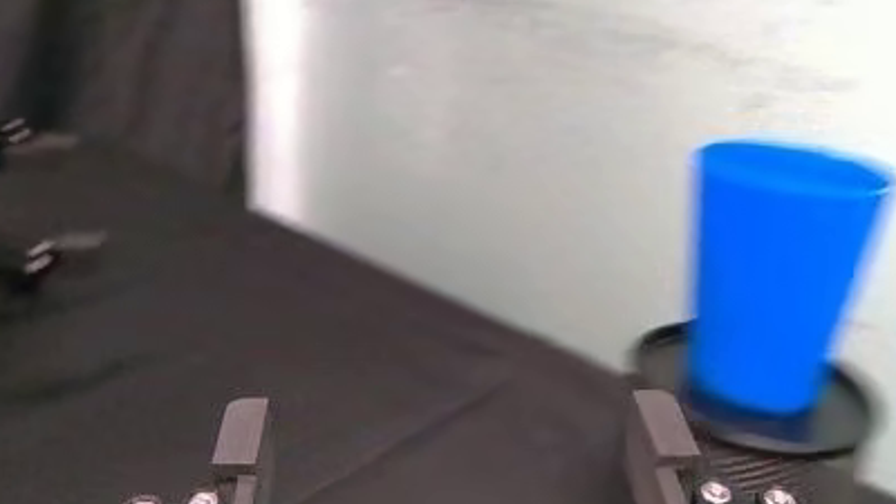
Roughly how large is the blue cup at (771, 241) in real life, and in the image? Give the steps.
True span ≈ 9.6 cm
Opposite edges: (719, 400), (803, 147)
Span in pixels = √((803 − 719)² + (400 − 147)²) = 267 px
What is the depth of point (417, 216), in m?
1.00
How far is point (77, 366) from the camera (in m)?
0.47
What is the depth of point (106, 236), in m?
0.65
